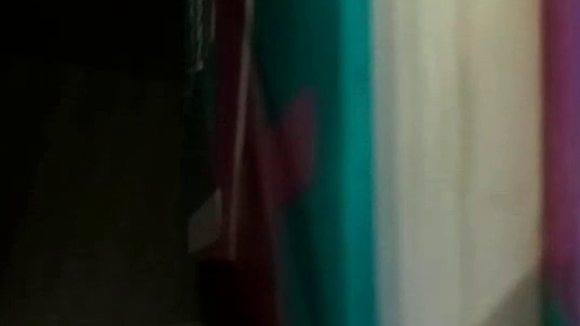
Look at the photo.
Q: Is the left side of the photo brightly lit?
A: No, it's very dark
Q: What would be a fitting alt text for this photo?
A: A blurry, dim close-up of upright bands in several colours beside a dark area.
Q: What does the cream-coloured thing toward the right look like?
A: A pale, blurry upright band
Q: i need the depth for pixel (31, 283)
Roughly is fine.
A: The depth is 12 inches.
